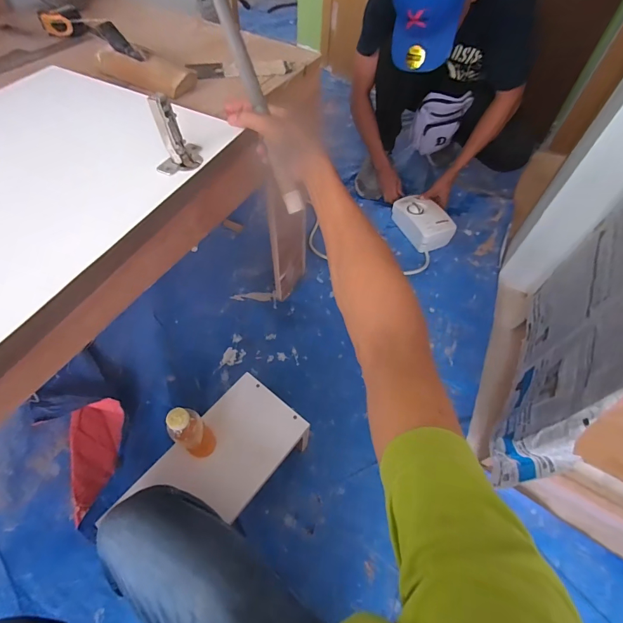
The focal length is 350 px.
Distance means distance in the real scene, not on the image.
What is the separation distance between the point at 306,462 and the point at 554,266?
86.3 centimetres

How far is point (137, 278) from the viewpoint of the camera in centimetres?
48.5

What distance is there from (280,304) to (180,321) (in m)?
0.29

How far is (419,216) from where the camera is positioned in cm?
121.6

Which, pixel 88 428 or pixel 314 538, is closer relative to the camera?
pixel 314 538

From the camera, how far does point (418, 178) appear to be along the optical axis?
1.48 meters

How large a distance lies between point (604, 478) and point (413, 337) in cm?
79.4

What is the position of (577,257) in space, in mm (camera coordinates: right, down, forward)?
(654, -133, 870)

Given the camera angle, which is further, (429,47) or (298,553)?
(429,47)

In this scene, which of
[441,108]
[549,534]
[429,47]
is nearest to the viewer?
[549,534]

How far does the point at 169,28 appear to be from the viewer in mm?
689

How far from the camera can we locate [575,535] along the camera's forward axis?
783 mm

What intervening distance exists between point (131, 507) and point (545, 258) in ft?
3.73

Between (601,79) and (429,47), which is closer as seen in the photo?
(429,47)

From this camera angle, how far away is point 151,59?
0.54 metres

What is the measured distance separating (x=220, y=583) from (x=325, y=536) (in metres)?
0.37

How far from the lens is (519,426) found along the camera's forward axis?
715mm

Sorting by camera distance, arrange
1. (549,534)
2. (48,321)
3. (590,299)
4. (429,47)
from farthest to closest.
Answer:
(429,47) > (549,534) > (590,299) > (48,321)

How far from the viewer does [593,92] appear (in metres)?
1.37

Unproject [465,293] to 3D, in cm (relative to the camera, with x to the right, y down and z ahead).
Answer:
(48.9, -5.8, 112.6)

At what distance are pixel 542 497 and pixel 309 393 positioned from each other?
0.61 meters

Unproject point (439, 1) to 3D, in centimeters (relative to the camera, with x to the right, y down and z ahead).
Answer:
(30.0, -72.7, 83.1)

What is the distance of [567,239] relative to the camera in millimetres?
947
